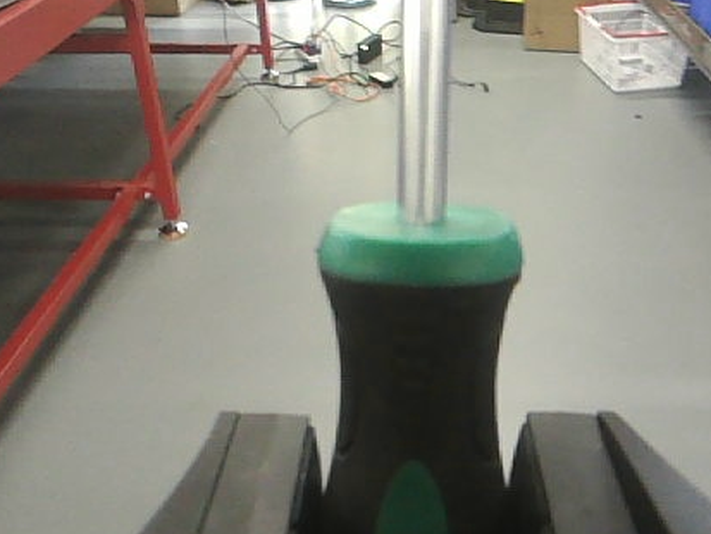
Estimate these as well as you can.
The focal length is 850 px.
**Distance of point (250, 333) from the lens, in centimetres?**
202 cm

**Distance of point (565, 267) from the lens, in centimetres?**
219 cm

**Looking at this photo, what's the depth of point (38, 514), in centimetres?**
158 cm

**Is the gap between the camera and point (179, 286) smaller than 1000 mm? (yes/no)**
No

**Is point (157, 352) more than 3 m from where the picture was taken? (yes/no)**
No

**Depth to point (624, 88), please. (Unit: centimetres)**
329 cm

